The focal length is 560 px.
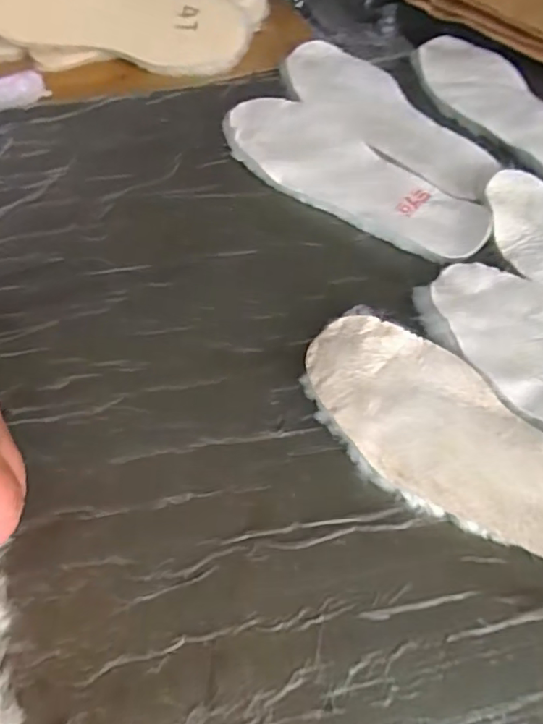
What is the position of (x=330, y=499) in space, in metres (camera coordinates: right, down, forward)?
(0.034, 0.077, 0.321)

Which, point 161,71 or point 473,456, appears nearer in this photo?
point 473,456

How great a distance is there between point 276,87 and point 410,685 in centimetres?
50.0

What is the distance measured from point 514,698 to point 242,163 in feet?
1.38

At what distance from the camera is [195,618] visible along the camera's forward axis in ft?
0.96

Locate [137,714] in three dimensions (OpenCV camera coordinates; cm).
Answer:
(-6.0, 16.0, 26.9)

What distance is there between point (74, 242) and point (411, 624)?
357 mm

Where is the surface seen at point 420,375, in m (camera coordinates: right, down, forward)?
(0.093, 0.008, 0.347)

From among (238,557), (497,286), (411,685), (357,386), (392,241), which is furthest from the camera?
(392,241)

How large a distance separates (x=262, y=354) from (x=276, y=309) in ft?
0.13

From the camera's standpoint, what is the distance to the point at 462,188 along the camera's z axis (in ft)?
1.44

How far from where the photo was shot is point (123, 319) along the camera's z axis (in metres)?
0.41

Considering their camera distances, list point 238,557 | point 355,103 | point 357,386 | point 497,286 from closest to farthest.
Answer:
1. point 238,557
2. point 357,386
3. point 497,286
4. point 355,103

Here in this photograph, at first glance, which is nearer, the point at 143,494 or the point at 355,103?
the point at 143,494

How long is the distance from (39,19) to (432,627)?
26.10 inches

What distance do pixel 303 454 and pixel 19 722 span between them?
0.595 feet

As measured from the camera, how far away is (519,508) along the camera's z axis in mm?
296

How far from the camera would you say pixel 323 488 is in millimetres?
325

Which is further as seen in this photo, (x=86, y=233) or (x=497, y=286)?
(x=86, y=233)

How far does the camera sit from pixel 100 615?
294 millimetres

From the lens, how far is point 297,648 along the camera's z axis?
281 millimetres

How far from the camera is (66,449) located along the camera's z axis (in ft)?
1.14

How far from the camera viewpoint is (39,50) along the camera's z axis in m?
0.61
